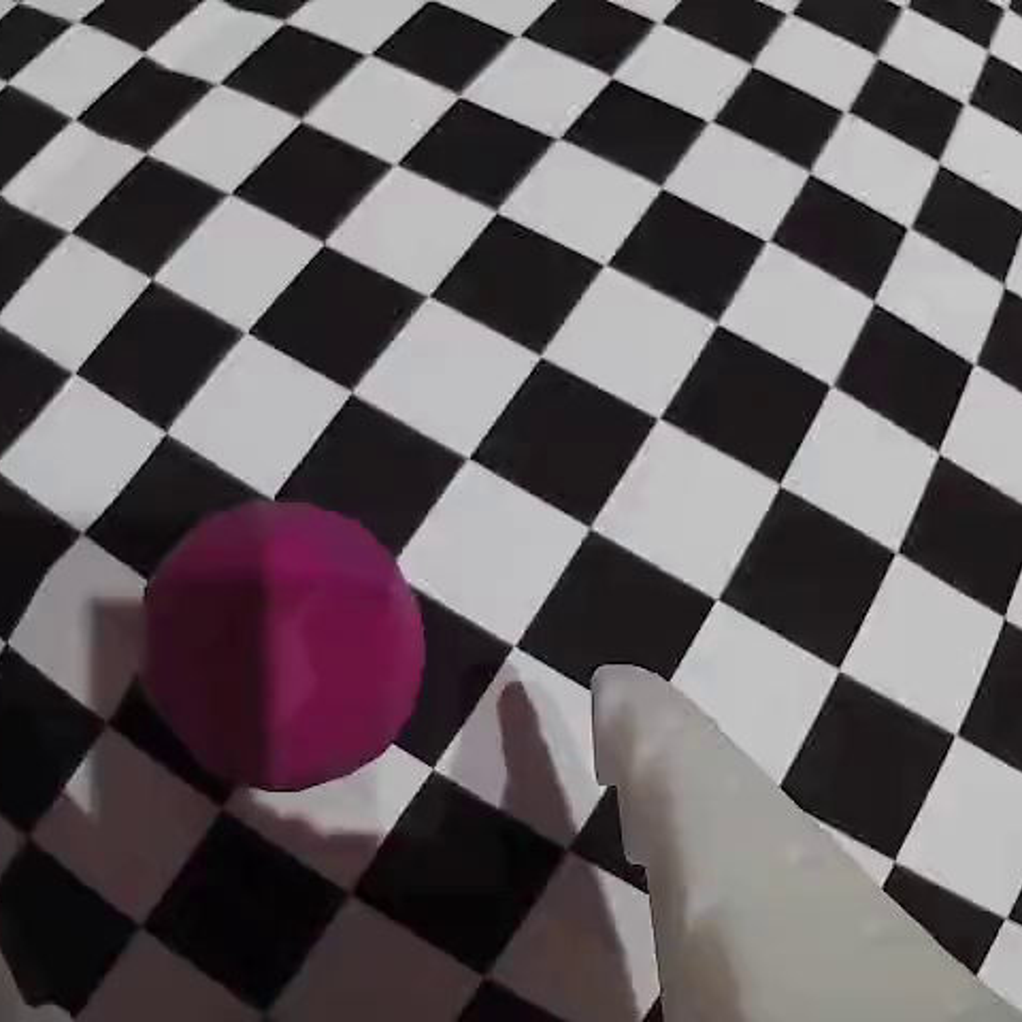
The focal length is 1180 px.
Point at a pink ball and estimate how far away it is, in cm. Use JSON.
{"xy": [286, 639], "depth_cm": 12.1}
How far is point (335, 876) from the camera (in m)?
0.142
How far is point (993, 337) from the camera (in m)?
0.180
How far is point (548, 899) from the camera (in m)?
0.141
